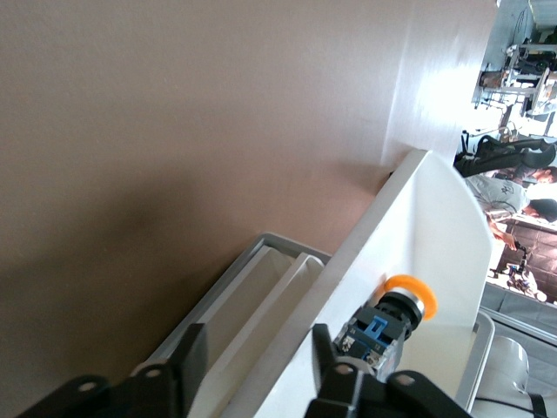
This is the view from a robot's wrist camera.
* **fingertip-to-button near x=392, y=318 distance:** 9.7 centimetres
